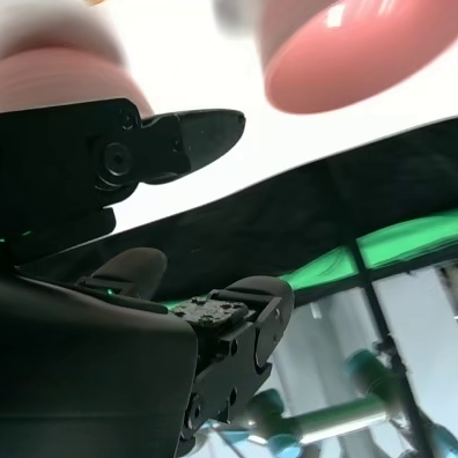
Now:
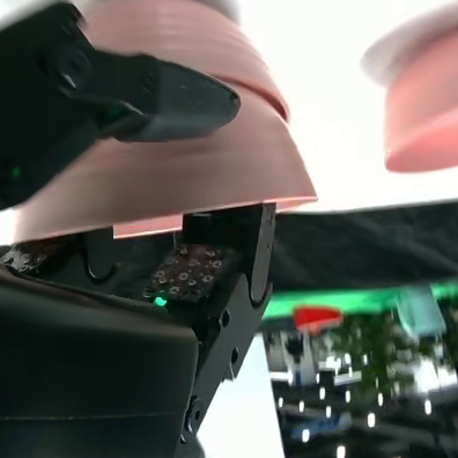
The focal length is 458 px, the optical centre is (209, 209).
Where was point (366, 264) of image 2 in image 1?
out of view
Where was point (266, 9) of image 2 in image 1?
out of view
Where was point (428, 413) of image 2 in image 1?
out of view
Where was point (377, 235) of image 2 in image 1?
out of view
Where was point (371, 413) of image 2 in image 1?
out of view
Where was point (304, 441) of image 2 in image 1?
out of view
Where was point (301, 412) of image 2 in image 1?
out of view
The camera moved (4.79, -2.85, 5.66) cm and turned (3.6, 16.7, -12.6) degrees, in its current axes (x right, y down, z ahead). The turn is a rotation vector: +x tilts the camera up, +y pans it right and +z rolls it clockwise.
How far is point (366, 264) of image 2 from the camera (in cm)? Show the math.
Same point in image 1: out of view, so can't triangulate
Depth by eye ≈ 88.2 cm
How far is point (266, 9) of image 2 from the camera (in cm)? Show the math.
Same point in image 1: out of view, so can't triangulate
Depth by eye ≈ 21.6 cm
